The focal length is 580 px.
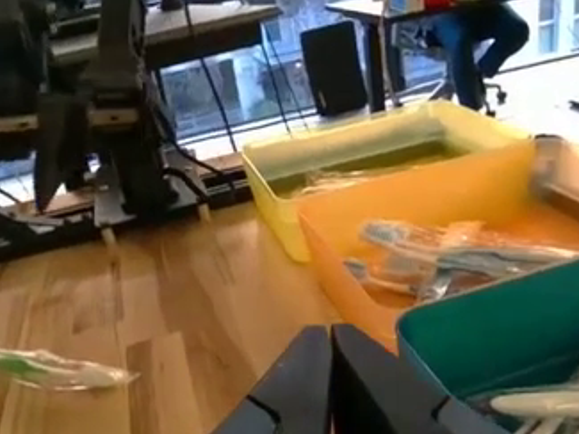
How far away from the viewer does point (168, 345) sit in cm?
43.6

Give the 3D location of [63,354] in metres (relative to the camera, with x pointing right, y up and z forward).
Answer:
(-0.178, -0.109, 0.445)

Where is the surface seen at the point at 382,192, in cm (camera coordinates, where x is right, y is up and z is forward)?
(8.0, 2.0, 50.4)

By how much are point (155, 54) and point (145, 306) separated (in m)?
0.682

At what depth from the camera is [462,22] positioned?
299.7cm

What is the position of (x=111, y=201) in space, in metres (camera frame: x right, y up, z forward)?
(-0.204, 0.017, 0.660)

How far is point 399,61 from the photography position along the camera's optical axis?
3319mm

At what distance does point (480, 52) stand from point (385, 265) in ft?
10.165

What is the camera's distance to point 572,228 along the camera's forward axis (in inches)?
19.81

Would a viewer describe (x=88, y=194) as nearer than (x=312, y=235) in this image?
No

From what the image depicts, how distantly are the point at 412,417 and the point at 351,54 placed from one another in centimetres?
336.3

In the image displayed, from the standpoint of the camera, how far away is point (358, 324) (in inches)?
15.38

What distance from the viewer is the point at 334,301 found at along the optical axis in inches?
17.58

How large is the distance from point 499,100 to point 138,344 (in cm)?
345.0

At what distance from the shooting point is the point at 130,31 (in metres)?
0.610

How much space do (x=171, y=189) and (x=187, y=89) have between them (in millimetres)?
2894

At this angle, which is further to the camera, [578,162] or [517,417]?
[578,162]

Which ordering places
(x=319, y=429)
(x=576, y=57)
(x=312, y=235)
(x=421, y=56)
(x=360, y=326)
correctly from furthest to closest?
1. (x=576, y=57)
2. (x=421, y=56)
3. (x=312, y=235)
4. (x=360, y=326)
5. (x=319, y=429)

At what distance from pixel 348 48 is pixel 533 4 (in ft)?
4.651

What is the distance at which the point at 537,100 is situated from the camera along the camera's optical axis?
3.471m

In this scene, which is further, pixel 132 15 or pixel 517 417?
pixel 132 15

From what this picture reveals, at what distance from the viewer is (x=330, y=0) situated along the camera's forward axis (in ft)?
11.442

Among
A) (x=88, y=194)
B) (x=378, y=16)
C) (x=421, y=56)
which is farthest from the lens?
(x=421, y=56)
